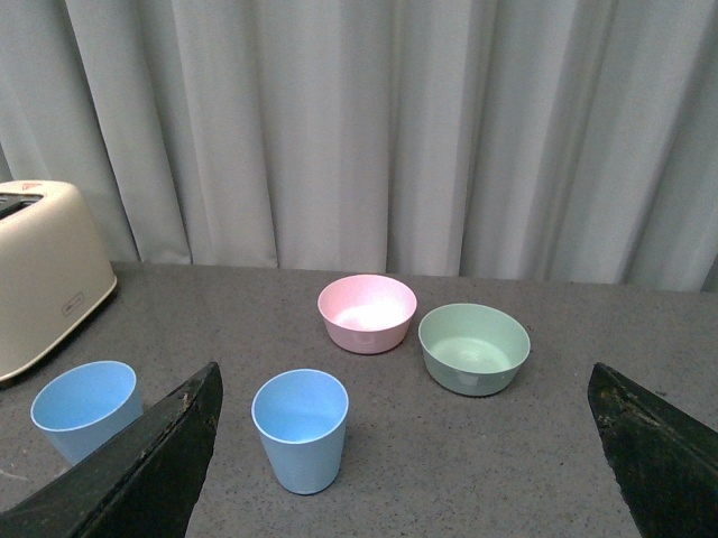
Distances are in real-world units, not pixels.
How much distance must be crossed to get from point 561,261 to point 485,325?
0.267m

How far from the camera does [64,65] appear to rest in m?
0.562

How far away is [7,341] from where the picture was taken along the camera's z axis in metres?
0.467

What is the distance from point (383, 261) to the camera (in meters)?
0.700

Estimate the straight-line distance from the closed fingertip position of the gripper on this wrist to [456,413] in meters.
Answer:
0.382

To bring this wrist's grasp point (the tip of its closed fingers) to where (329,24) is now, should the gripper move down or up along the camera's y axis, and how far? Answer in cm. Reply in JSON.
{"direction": "up", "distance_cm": 31.3}

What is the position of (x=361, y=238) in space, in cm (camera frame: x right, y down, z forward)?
(0.3, -5.4, 66.7)

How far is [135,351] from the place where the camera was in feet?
1.768

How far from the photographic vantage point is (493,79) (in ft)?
1.893

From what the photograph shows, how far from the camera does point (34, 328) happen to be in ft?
1.629

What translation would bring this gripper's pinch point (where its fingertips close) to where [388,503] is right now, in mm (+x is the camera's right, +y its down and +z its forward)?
(16, 168, 268)

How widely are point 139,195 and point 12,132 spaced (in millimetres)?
183

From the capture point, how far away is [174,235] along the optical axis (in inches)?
27.46

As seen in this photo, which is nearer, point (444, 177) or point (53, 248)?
point (53, 248)

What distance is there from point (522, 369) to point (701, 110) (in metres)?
0.413

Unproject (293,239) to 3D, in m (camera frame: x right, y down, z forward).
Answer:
(-0.103, -0.054, 0.692)

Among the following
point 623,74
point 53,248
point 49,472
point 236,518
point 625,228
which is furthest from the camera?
point 625,228

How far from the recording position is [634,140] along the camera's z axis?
58.0cm

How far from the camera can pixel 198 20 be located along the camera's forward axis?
51.0 centimetres

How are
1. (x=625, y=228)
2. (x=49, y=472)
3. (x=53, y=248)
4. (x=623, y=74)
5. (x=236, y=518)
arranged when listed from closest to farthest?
1. (x=236, y=518)
2. (x=49, y=472)
3. (x=53, y=248)
4. (x=623, y=74)
5. (x=625, y=228)

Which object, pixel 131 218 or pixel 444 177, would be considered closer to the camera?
pixel 444 177

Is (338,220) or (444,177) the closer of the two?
(444,177)

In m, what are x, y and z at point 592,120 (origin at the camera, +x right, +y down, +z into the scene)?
(0.317, -0.210, 0.604)

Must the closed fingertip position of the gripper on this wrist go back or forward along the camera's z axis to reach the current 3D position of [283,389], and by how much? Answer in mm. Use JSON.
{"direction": "forward", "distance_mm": 288}

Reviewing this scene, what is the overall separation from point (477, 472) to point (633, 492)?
1.114ft

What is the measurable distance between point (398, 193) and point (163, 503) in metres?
0.610
